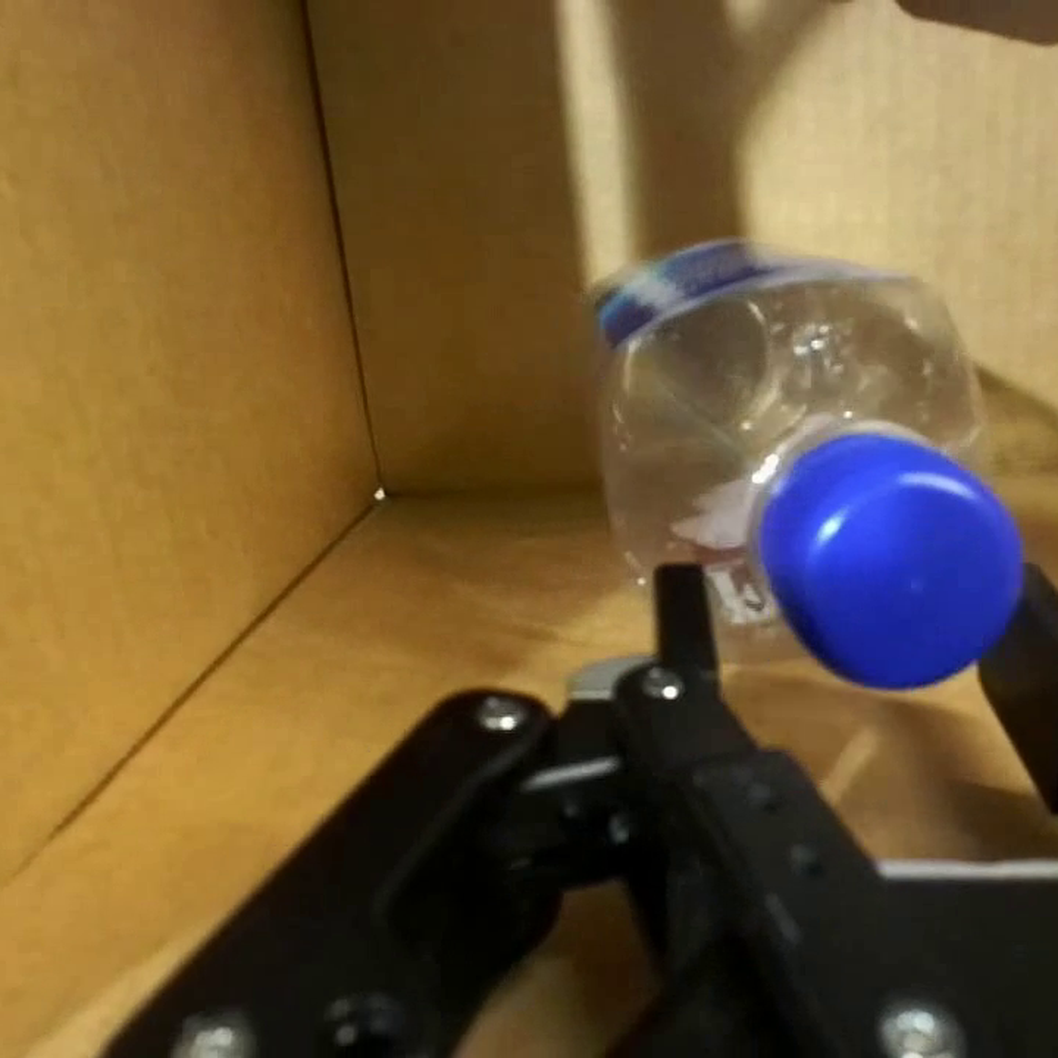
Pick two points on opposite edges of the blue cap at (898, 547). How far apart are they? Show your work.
True span ≈ 3.1 cm
Edge pixels: (802, 645), (973, 473)
Span in the image = √((973 - 802)² + (645 - 473)²) = 243 px
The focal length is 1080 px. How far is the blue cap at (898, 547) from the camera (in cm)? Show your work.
Depth = focal length × true span / span in the image = 1080 × 3.1 / 243 = 13.8 cm
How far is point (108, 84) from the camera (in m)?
0.184
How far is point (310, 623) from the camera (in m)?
0.229
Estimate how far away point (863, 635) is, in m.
0.140
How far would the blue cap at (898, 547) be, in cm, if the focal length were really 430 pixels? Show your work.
Depth = focal length × true span / span in the image = 430 × 3.1 / 243 = 5.5 cm
